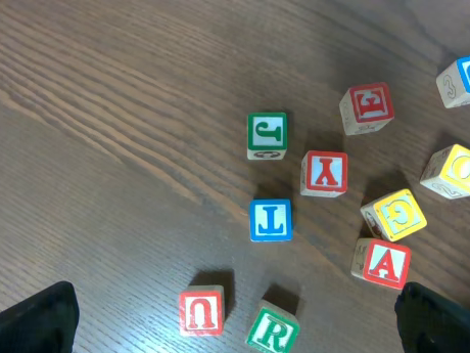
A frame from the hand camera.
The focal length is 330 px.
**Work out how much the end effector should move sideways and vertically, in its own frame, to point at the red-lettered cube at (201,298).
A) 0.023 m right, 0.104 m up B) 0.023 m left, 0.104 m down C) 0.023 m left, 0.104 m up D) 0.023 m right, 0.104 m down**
B)

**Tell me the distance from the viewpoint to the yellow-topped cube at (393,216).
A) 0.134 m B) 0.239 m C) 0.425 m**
B)

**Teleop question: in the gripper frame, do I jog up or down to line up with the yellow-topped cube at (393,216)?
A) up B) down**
B)

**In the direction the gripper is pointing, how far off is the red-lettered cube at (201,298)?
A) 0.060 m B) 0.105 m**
B)

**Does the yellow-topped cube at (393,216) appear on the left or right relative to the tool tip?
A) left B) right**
B)

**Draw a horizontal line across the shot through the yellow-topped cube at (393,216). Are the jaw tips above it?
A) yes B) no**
B)

